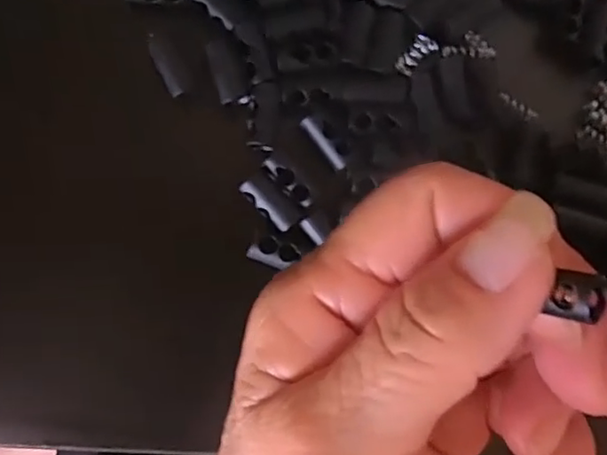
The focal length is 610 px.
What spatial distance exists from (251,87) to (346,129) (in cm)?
3.0

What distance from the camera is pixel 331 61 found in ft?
0.579

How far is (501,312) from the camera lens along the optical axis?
108 mm

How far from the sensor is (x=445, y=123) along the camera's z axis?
17.9cm

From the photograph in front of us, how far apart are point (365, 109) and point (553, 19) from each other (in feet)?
0.212

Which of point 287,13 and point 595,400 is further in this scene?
point 287,13

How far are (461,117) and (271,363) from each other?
0.097 m

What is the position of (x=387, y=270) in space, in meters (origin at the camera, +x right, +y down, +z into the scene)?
(0.017, 0.009, 0.127)

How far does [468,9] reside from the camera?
185 millimetres

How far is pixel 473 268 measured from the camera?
0.113 m

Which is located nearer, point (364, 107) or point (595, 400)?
point (595, 400)

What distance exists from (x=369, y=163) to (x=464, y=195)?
54mm

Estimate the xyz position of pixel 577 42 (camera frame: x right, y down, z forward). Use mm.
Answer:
(82, -56, 186)

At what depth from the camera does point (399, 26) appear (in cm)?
18.0

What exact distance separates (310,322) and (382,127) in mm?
74

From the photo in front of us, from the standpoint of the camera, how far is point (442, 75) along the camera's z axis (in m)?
0.180

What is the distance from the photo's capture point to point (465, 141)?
18.0 centimetres

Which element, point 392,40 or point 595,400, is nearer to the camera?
point 595,400

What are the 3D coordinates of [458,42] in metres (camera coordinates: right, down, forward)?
(0.046, -0.055, 0.185)

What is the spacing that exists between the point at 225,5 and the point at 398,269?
9.5 centimetres

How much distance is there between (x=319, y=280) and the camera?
12.8cm
